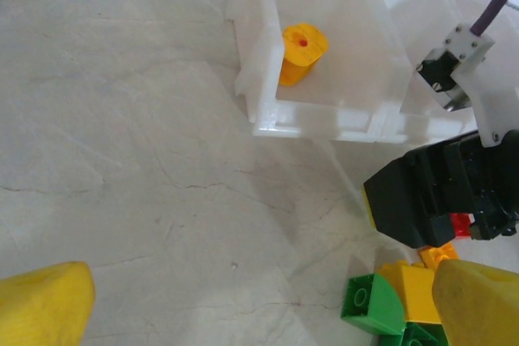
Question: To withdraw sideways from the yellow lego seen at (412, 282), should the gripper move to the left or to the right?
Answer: left

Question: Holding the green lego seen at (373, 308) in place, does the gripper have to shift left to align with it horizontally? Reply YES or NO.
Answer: NO

